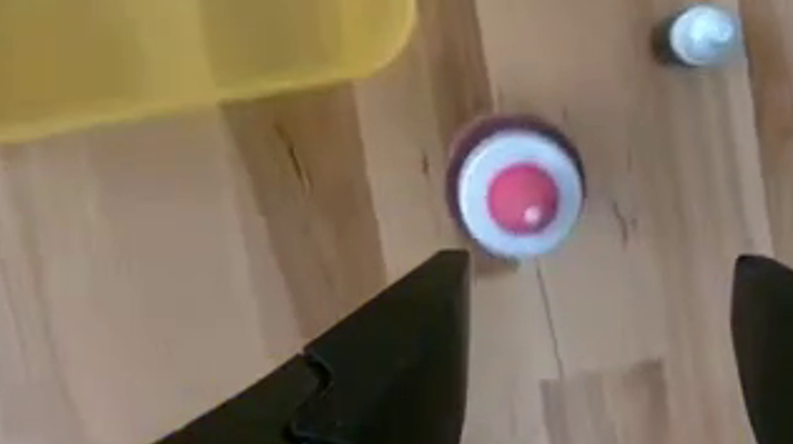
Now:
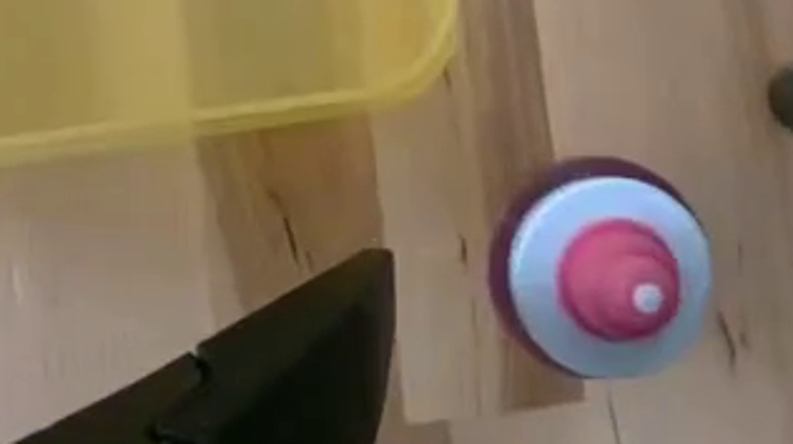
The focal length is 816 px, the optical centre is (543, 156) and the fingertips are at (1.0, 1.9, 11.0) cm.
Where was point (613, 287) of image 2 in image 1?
[527, 205]
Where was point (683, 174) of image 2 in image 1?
[587, 101]
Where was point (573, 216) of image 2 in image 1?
[496, 163]
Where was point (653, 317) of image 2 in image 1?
[559, 220]
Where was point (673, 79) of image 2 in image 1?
[579, 29]
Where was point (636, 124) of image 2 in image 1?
[551, 64]
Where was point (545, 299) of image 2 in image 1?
[481, 214]
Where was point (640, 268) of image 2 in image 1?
[545, 193]
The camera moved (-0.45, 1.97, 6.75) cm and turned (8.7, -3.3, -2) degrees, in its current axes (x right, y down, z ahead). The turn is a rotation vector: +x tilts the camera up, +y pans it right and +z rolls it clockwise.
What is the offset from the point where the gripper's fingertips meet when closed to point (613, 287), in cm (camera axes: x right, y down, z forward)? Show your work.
Same point in image 1: (527, 205)
Lens distortion: small
Without the rotation = (527, 205) rotated by (-8.7, 3.3, 2) degrees = (570, 332)
Parallax in y = 332 - 287 = 45 px
Pixels from centre = 332 - 156 = 176 px
Depth = (focal length × move down - pixels from centre × move ahead) / parallax = (816 × 1.97 - 176 × 6.75) / 45 = (1607.52 - 1188) / 45 = 419.52 / 45 = 9.3 cm
Right of the camera = (x - centre x) × depth / focal length = (613 - 543) × 9.3 / 816 = 0.8 cm
Down from the camera = (y - centre y) × depth / focal length = (287 - 156) × 9.3 / 816 = 1.5 cm
Offset = (right, down, depth) - fingertips = (0.8, 1.5, 9.3) - (1.0, 1.9, 11.0) = (-0.2, -0.4, -1.7) cm
Between the fingers? yes
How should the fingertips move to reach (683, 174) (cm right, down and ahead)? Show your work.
Same point in image 1: (587, 101)
Lens distortion: small
Without the rotation = (587, 101) rotated by (-8.7, 3.3, 2) degrees = (634, 228)
Parallax in y = 228 - 174 = 54 px
Pixels from centre = 228 - 156 = 72 px
Depth = (focal length × move down - pixels from centre × move ahead) / parallax = (816 × 1.97 - 72 × 6.75) / 54 = (1607.52 - 486) / 54 = 1121.52 / 54 = 20.8 cm
Right of the camera = (x - centre x) × depth / focal length = (683 - 543) × 20.8 / 816 = 3.6 cm
Down from the camera = (y - centre y) × depth / focal length = (174 - 156) × 20.8 / 816 = 0.5 cm
Offset = (right, down, depth) - fingertips = (3.6, 0.5, 20.8) - (1.0, 1.9, 11.0) = (2.6, -1.4, 9.8) cm
Between the fingers? no
